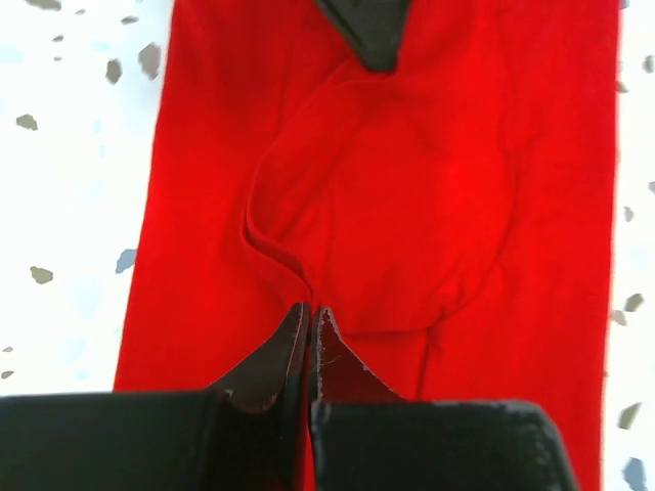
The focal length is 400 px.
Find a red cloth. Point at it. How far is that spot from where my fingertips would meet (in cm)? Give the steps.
Where the fingertips would meet: at (312, 314), depth ≈ 14.8 cm
Red cloth: at (428, 199), depth ≈ 20.8 cm
Forward = object depth - fingertip depth = 20.8 - 14.8 = 6.0 cm
Right of the fingertips ≈ 5.7 cm
Down from the fingertips ≈ -5.0 cm
Total distance = √(forward² + right² + down²) = √(6.0² + 5.7² + (-5.0)²) = 9.7 cm
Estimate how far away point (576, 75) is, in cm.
22.9
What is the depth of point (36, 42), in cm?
21.6
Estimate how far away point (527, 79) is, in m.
0.227
